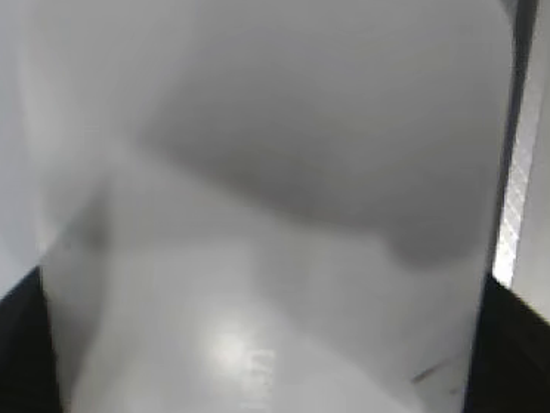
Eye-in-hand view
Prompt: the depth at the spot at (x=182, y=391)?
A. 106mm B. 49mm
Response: A. 106mm

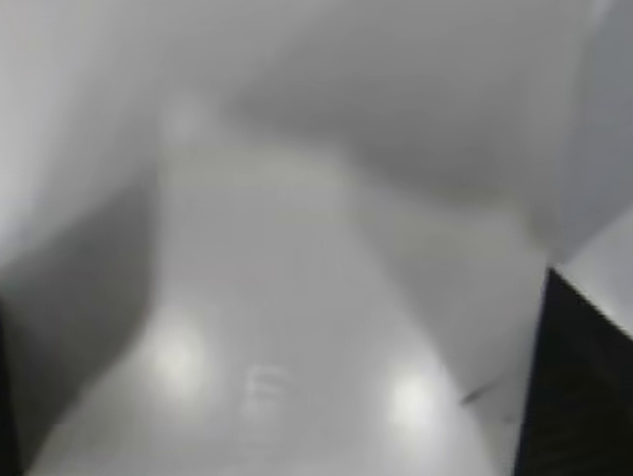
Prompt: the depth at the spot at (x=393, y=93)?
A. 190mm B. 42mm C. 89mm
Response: C. 89mm

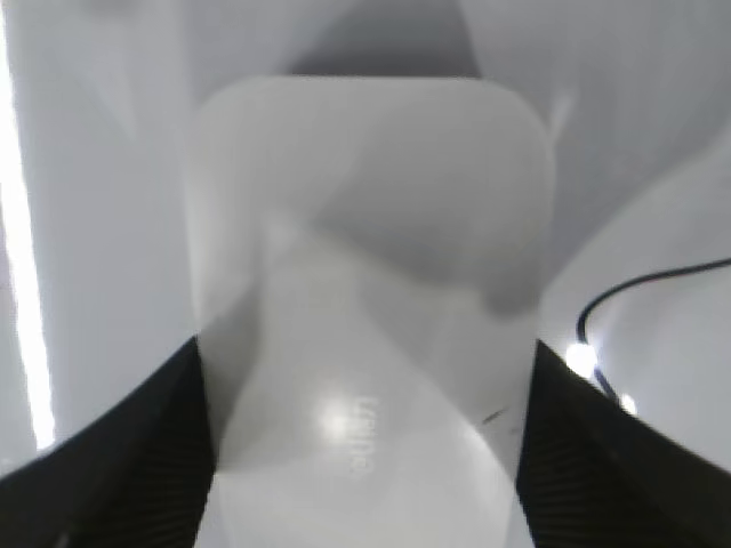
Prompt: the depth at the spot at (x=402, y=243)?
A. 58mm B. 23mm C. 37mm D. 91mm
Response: D. 91mm

